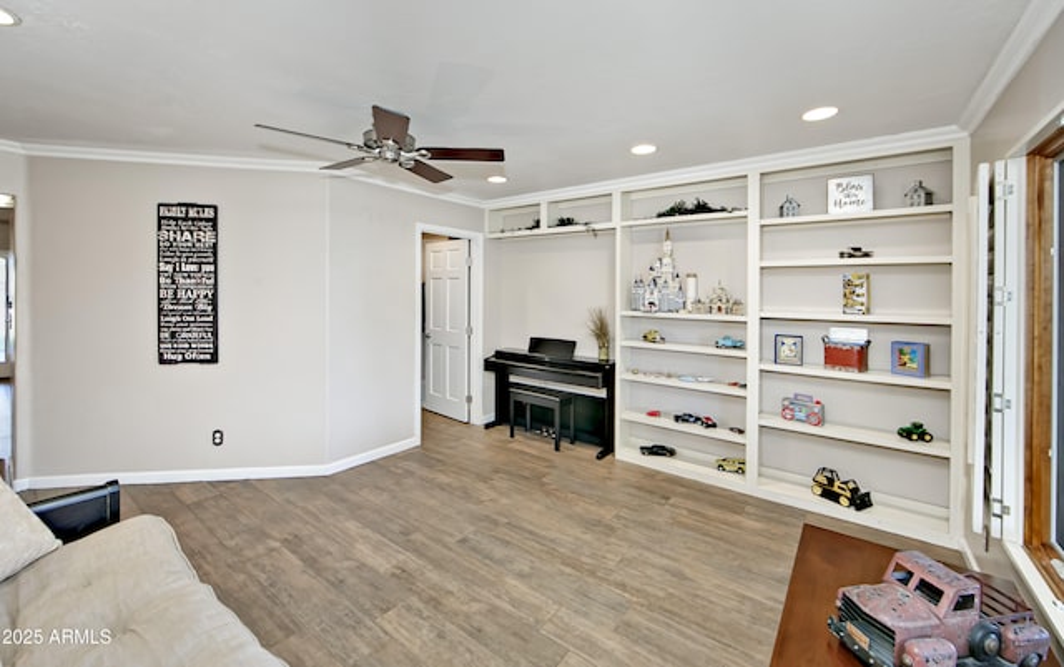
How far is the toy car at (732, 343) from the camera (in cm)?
376.4
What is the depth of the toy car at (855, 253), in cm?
321.5
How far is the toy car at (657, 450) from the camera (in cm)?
418.8
